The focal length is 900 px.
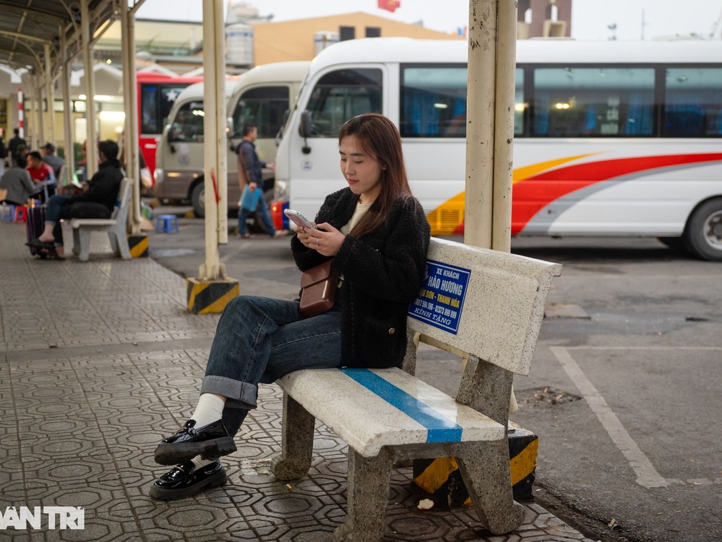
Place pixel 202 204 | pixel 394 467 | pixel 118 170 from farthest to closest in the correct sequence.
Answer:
pixel 202 204 → pixel 118 170 → pixel 394 467

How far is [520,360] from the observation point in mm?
3133

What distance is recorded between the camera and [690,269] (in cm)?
1216

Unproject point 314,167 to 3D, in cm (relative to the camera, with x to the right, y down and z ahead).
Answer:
(-67, -150, 1302)

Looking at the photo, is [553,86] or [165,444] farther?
[553,86]

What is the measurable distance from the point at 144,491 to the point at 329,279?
118cm

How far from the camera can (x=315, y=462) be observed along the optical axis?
13.8 feet

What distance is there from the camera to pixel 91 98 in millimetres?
14958

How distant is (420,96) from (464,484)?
33.1ft

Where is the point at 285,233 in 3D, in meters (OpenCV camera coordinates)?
(-1.40, -0.70, 16.67)

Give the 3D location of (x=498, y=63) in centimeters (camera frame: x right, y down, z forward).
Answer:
(62, -94, 406)

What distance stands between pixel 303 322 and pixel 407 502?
86 centimetres

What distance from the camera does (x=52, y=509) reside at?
140 inches

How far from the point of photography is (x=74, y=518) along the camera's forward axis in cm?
348

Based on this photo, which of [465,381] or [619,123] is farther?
[619,123]

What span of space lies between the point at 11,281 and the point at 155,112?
15.3m

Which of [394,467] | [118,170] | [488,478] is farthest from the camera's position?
[118,170]

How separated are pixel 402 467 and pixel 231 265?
8287mm

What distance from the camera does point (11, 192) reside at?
17.2 m

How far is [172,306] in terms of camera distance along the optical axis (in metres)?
8.42

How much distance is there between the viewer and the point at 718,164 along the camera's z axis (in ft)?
42.1

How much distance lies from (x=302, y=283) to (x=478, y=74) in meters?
1.22

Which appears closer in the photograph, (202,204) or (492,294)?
(492,294)
